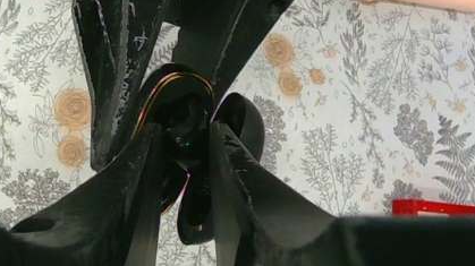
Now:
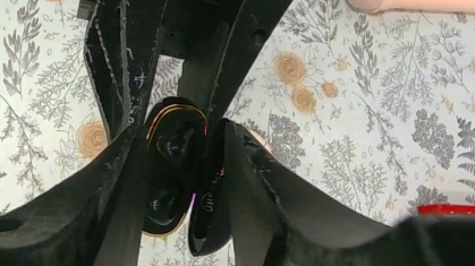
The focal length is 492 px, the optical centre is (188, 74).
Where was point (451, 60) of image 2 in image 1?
[439, 57]
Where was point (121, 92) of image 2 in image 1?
[116, 53]
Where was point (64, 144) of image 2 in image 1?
[39, 109]
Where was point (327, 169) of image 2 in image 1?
[307, 156]
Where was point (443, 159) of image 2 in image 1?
[422, 154]
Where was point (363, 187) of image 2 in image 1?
[341, 177]
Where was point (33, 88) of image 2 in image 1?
[10, 48]
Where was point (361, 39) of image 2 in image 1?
[352, 27]
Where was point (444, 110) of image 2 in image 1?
[427, 106]
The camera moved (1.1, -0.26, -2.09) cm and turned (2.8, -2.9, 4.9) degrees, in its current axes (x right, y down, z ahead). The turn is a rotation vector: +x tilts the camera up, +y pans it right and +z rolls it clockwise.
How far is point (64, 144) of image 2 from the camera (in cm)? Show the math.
In image 1: (39, 109)
Lens distortion: small
Without the rotation = (39, 109) rotated by (-2.8, 2.9, -4.9) degrees = (70, 144)
Shift in x = 70 - 64 = 6 px, too small to triangulate
Depth by eye ≈ 48.6 cm
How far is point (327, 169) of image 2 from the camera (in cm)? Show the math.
In image 1: (307, 156)
Lens distortion: small
Without the rotation = (307, 156) rotated by (-2.8, 2.9, -4.9) degrees = (343, 170)
Shift in x = 343 - 327 = 16 px
Pixels from centre = 343 - 188 = 155 px
Depth = (focal length * move right - pixels from centre * move ahead) / shift = (492 * 1.1 - 155 * (-2.09)) / 16 = (541.2 - (-323.95)) / 16 = 865.15 / 16 = 54.1 cm
